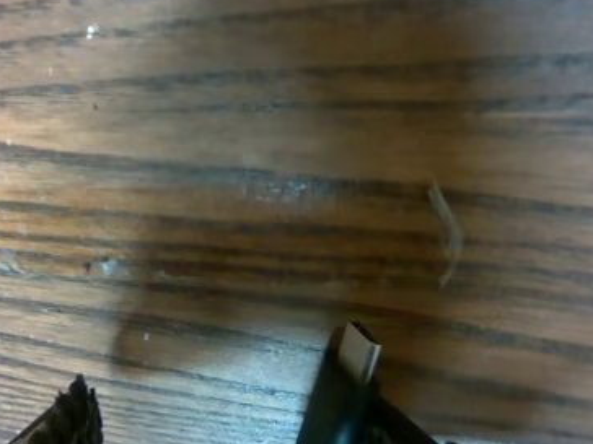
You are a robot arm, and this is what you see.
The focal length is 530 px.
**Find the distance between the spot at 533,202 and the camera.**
8.4cm

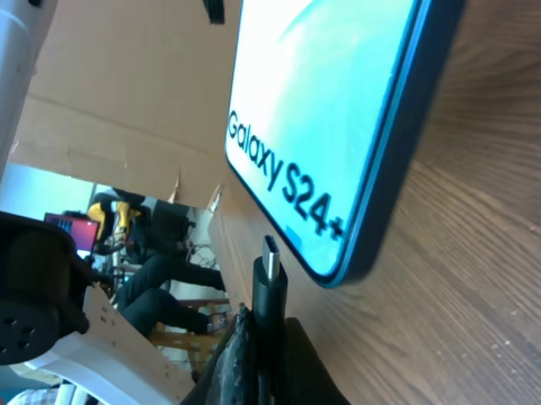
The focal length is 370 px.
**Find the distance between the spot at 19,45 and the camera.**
18.1cm

